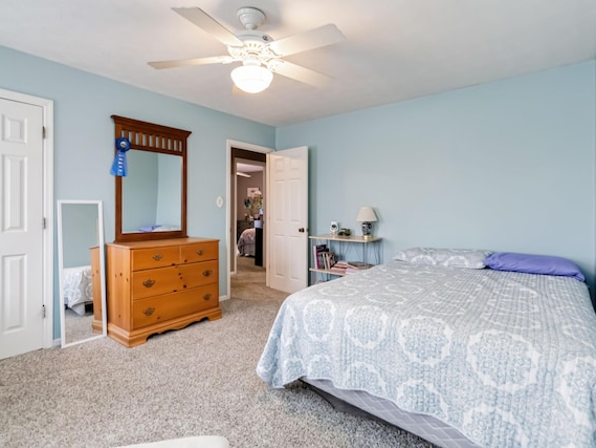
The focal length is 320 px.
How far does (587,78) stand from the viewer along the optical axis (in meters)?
2.67

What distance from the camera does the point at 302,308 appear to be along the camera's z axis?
1940 mm

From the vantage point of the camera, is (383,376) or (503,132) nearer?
(383,376)

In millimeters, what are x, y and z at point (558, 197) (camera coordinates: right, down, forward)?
(2330, -235, 2811)

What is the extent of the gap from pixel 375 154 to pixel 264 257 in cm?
364

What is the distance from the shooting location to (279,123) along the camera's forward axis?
186 inches

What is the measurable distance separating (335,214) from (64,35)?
10.6ft

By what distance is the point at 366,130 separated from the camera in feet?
13.3

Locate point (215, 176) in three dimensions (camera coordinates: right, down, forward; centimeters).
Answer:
(-105, -60, 410)

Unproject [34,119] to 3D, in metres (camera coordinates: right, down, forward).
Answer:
(-2.16, -0.86, 2.68)

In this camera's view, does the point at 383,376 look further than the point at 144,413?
No

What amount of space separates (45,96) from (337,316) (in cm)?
300

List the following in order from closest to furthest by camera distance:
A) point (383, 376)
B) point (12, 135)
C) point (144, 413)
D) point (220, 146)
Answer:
1. point (383, 376)
2. point (144, 413)
3. point (12, 135)
4. point (220, 146)

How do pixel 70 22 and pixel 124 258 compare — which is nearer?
pixel 70 22

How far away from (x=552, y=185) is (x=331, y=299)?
2426mm

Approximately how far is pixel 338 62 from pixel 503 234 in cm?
226

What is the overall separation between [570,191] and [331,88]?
2403 mm

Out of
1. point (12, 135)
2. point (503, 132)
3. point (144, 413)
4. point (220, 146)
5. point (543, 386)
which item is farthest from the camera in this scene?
point (220, 146)

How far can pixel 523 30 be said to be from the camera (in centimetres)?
222

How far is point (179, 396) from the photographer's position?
2.08 meters

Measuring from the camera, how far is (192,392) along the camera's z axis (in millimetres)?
2110

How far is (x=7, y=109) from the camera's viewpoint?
8.37 feet

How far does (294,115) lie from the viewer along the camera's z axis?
4333 mm
